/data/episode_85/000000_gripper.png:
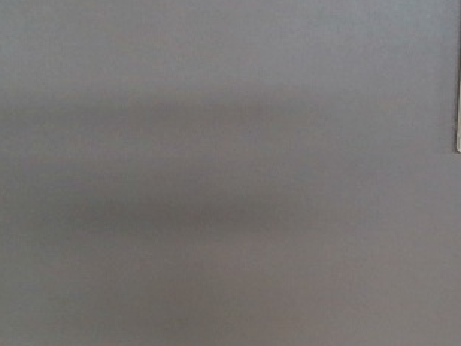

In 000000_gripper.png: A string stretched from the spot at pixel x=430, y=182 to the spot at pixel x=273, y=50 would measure 20.2 cm.
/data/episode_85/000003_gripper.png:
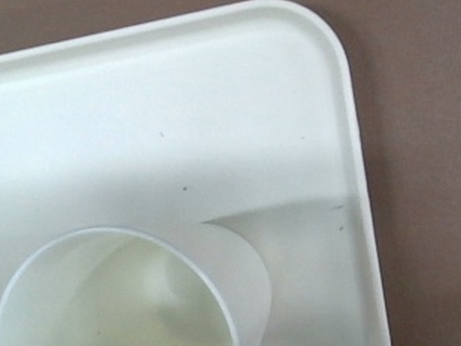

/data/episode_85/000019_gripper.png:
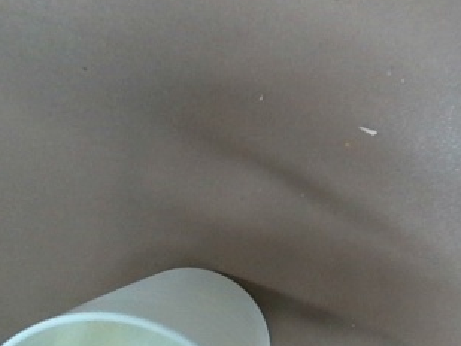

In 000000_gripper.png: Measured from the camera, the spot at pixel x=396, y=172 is 56.0 cm away.
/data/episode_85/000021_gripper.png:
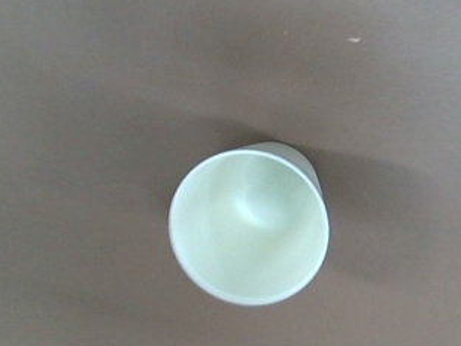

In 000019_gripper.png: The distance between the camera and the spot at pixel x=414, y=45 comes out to 19.0 cm.
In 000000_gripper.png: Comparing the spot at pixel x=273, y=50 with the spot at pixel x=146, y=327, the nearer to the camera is the spot at pixel x=273, y=50.
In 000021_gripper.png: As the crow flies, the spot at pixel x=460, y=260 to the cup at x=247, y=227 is 13.0 cm.
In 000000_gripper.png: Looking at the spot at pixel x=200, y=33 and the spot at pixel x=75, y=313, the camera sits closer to the spot at pixel x=200, y=33.
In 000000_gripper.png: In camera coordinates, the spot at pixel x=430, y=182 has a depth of 55.7 cm.
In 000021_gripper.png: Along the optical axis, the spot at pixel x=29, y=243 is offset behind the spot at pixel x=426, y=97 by 7.6 cm.
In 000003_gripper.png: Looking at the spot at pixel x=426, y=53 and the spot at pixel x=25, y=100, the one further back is the spot at pixel x=25, y=100.
